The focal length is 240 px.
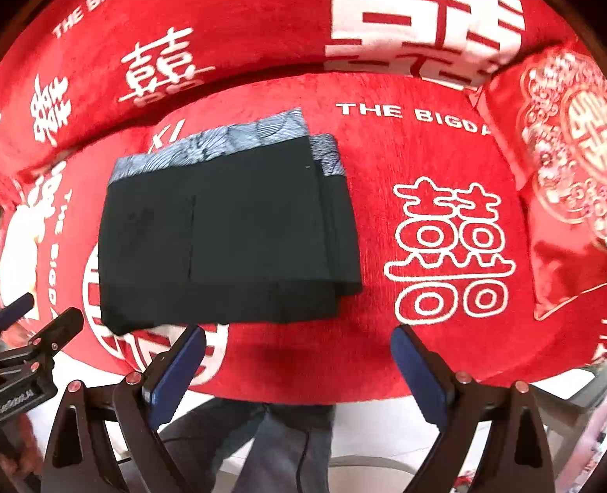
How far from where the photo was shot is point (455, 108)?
0.979 ft

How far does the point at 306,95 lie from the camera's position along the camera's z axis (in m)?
0.316

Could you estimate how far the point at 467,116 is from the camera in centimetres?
29.3

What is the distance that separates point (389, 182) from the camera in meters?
0.264

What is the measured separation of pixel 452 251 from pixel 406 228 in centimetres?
6.3

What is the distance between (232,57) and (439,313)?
18.00 inches

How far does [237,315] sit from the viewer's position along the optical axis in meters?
0.188

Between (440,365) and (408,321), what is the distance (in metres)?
0.174

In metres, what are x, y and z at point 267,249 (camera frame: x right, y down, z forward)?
(-0.028, 0.002, 0.188)

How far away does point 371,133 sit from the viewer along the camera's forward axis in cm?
28.5

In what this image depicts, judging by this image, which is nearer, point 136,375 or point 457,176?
point 136,375

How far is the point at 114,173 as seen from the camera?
214mm

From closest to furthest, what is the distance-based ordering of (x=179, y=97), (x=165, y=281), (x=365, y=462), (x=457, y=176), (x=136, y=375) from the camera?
(x=136, y=375) → (x=165, y=281) → (x=457, y=176) → (x=179, y=97) → (x=365, y=462)

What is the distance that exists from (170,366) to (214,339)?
0.622 ft

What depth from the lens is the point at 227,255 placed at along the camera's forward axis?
0.191 m

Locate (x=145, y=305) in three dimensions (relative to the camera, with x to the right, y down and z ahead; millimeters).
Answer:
(-157, 57, 198)

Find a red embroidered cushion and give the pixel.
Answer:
(569,151)

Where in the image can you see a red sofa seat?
[381, 159]

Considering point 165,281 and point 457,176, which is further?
point 457,176
